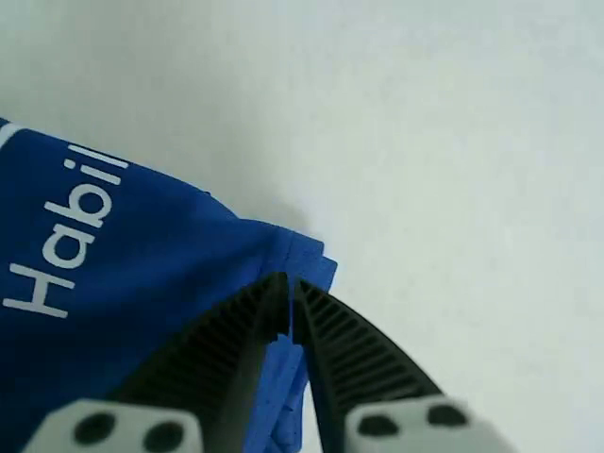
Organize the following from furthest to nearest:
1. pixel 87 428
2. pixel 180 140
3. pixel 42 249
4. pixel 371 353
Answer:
pixel 180 140 > pixel 42 249 > pixel 371 353 > pixel 87 428

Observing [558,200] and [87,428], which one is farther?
[558,200]

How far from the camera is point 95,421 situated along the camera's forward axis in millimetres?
72

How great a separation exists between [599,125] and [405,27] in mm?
97

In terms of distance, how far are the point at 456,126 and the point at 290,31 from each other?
79 mm

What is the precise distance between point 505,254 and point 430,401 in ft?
0.413

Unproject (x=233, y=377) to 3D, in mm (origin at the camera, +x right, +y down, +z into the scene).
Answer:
(-13, 32, 89)

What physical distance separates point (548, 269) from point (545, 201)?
3.0 cm

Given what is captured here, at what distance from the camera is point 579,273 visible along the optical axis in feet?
0.619

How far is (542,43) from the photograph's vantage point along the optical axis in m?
0.185

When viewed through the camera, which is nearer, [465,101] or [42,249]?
[42,249]

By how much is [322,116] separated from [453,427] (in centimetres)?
13.0

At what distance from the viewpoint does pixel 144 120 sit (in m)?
0.169

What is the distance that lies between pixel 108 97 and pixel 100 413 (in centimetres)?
13.1

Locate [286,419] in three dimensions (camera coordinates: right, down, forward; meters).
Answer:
(-0.004, 0.072, 0.155)

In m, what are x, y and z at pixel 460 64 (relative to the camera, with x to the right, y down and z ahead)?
(0.069, -0.066, 0.181)

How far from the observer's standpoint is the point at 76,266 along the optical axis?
137 millimetres

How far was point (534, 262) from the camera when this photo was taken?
186 mm

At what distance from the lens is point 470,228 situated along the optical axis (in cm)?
18.3

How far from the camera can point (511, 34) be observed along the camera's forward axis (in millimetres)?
184

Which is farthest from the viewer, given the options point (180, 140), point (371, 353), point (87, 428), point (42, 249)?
point (180, 140)

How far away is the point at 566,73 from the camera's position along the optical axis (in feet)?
0.613
